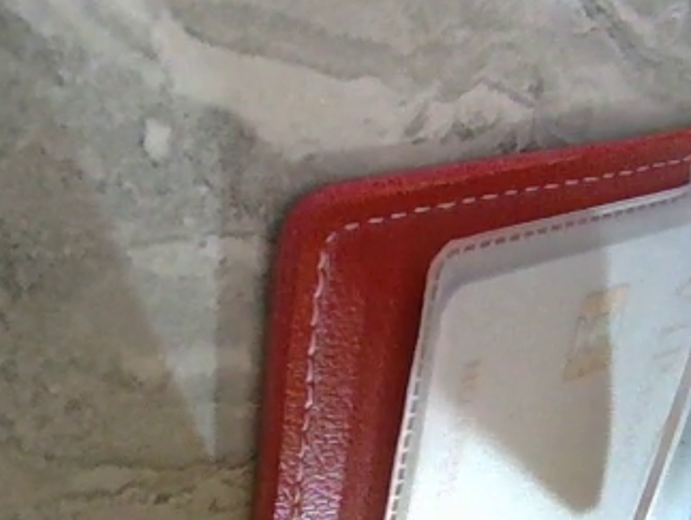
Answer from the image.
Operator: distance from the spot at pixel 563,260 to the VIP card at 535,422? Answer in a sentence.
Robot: Measured in 3D, the distance from the spot at pixel 563,260 to the VIP card at 535,422 is 2.3 centimetres.
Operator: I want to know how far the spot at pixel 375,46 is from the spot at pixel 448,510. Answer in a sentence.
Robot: The estimated distance from the spot at pixel 448,510 to the spot at pixel 375,46 is 5.9 centimetres.
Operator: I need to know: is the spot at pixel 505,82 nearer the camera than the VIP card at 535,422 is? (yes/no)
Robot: Yes
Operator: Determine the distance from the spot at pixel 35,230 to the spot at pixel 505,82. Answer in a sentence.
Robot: The Euclidean distance from the spot at pixel 35,230 to the spot at pixel 505,82 measures 5.0 centimetres.
